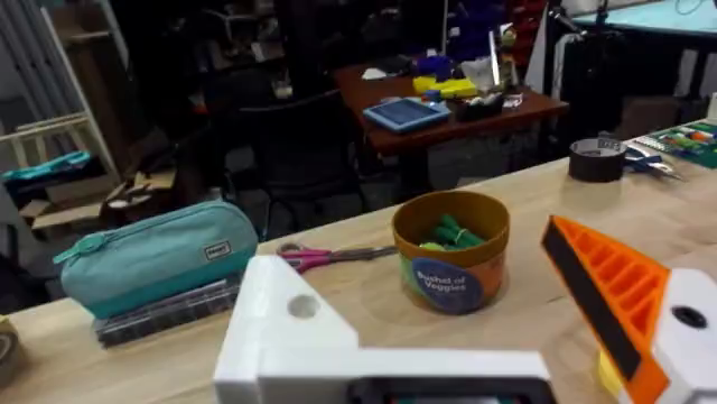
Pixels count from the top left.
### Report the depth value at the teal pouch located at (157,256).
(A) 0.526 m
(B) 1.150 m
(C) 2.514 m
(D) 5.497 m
A

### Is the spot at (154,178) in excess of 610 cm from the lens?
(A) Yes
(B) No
B

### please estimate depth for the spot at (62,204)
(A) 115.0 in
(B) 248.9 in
A

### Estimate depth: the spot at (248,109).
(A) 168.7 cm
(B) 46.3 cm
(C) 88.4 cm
A

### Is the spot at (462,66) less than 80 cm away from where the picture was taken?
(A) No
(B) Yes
A

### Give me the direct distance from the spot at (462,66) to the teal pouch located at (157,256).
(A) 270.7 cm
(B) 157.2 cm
B

